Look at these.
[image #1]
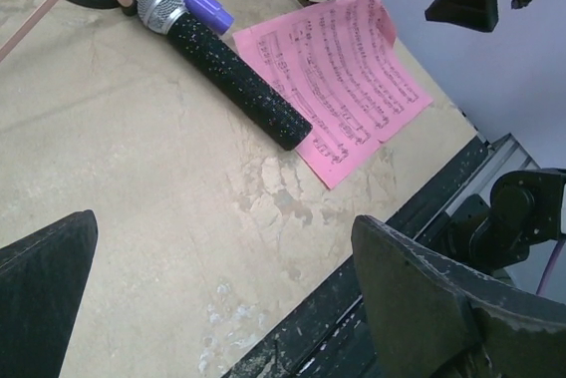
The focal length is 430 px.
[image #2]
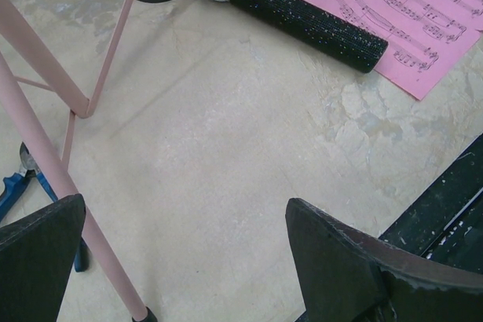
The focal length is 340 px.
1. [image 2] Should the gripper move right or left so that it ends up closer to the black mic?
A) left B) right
B
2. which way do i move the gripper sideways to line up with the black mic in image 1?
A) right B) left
B
